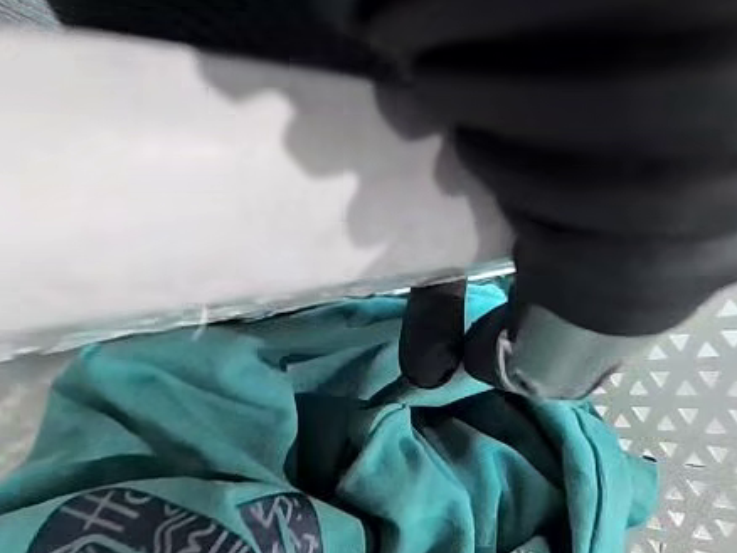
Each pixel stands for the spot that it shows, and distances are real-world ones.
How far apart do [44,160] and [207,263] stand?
0.65 inches

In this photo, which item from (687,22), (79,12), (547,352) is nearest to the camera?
(687,22)

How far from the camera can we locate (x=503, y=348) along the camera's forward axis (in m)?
0.092

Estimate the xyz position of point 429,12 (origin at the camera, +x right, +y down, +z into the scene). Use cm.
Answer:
(0.5, -2.3, 4.7)

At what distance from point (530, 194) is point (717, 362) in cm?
17.2

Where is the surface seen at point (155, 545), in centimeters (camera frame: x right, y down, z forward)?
(-4.0, 5.1, 9.0)

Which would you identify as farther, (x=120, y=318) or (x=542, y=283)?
(x=542, y=283)

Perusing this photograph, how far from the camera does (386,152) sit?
5.7 cm

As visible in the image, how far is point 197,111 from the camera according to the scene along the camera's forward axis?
0.047 metres

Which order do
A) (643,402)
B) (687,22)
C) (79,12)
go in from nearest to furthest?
(687,22) → (79,12) → (643,402)

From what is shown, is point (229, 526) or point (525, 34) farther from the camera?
point (229, 526)

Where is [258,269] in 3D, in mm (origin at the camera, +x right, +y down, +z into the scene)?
(-12, -1, 56)

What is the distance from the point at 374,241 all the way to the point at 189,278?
0.071 feet

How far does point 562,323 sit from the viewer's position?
7.4cm

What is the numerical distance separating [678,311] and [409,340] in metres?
0.069

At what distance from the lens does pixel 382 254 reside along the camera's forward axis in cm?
6.3

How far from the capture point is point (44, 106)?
4.3 cm

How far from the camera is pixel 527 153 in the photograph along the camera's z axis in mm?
54

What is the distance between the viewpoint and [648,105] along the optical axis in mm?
44

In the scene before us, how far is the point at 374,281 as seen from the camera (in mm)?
67

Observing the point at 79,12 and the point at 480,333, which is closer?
the point at 79,12

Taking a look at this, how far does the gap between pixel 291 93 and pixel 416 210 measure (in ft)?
0.066

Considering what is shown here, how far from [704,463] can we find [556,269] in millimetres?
177
